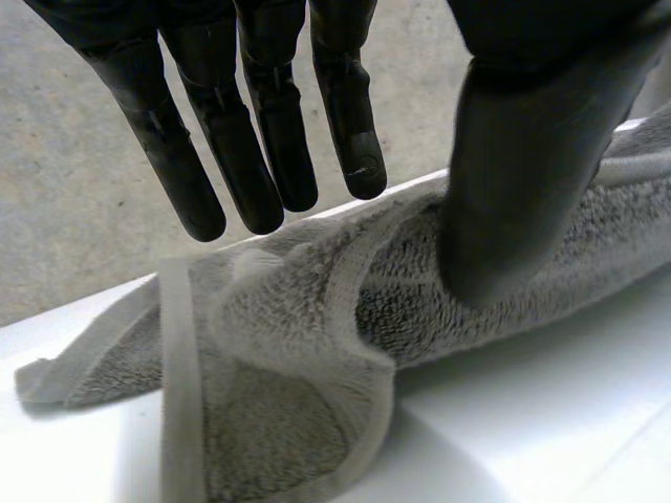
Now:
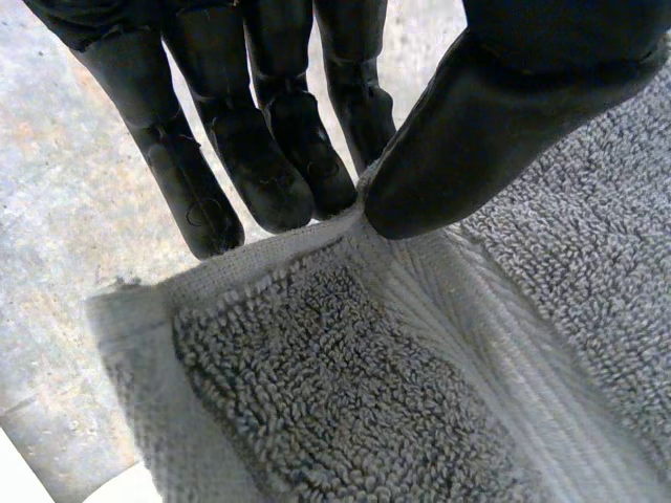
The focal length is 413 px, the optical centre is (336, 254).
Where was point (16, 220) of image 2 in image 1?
out of view
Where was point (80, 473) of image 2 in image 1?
out of view
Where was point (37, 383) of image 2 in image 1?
out of view
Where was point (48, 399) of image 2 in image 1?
out of view
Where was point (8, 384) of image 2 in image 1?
out of view
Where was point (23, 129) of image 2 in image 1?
out of view
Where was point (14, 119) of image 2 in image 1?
out of view
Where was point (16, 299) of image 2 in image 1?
out of view
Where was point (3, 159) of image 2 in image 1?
out of view
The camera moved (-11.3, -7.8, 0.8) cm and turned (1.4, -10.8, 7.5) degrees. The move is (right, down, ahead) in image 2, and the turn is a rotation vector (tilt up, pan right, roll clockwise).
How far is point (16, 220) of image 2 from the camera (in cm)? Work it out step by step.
Match in image 1: out of view, so can't triangulate
Depth by eye ≈ 46.4 cm
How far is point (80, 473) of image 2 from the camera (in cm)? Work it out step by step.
Match in image 1: out of view, so can't triangulate
Depth by eye ≈ 50.2 cm
